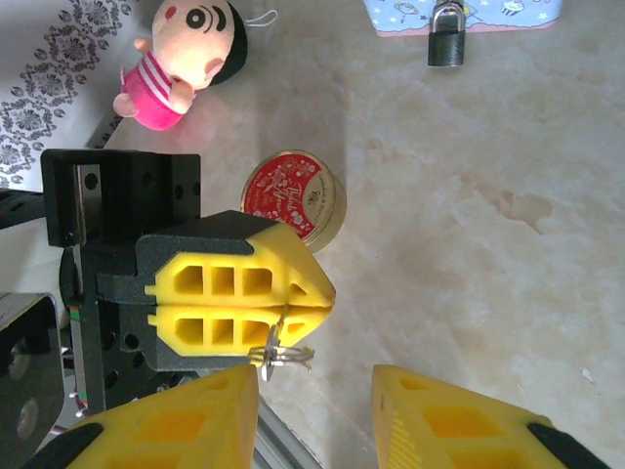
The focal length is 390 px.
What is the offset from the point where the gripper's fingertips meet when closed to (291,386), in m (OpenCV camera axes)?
(-0.020, 0.103, 0.265)

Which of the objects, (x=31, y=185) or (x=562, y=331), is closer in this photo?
(x=562, y=331)

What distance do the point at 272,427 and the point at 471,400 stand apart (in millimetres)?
330

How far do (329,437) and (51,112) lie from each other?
575 mm

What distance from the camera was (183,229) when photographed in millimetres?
138

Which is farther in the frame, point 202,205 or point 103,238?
point 202,205

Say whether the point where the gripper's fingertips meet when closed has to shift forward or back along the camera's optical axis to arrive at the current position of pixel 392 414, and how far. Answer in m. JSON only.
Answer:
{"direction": "back", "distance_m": 0.019}

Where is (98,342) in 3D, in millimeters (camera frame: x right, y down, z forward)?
(-79, 38, 140)

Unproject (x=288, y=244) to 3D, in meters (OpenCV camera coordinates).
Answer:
(-0.009, 0.002, 0.147)

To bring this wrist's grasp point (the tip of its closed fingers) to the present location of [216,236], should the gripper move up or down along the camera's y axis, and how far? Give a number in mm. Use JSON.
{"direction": "up", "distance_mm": 36}

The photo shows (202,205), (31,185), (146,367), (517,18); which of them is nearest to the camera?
(146,367)

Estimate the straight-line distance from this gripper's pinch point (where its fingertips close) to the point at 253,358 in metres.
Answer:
0.05

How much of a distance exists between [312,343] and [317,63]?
30.4 cm

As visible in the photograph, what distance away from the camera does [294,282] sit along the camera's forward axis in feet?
0.45

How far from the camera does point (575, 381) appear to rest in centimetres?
27.0

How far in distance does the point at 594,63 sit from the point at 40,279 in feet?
1.32

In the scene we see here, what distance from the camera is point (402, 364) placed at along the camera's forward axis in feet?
1.05

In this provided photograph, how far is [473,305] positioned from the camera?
30.9 cm

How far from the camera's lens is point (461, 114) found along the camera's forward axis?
348 mm

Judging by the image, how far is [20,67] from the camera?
0.50m

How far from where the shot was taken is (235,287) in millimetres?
135

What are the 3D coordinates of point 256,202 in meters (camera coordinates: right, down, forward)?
(-0.055, -0.035, 0.374)

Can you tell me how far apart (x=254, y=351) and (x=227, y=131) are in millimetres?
380

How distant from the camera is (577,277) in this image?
28.3 cm

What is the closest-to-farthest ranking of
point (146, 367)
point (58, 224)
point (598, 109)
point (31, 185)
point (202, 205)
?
point (58, 224) → point (146, 367) → point (598, 109) → point (202, 205) → point (31, 185)

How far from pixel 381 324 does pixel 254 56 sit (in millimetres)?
357

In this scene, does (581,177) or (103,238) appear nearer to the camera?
(103,238)
